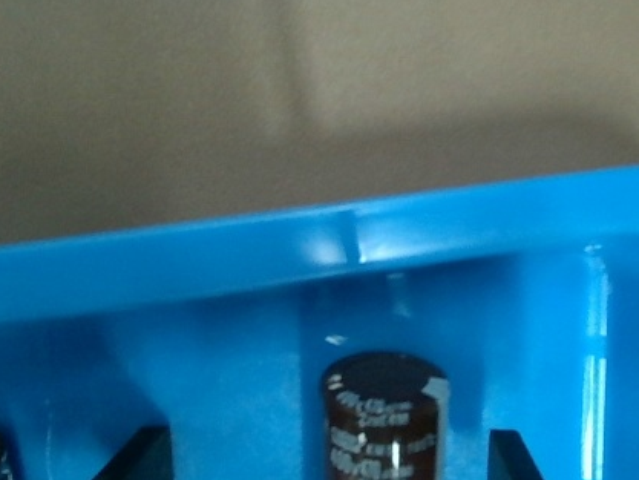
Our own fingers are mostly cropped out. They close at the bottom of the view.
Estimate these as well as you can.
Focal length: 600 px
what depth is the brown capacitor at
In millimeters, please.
126
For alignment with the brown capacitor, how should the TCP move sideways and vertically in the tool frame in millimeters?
13 to the right, then 18 up
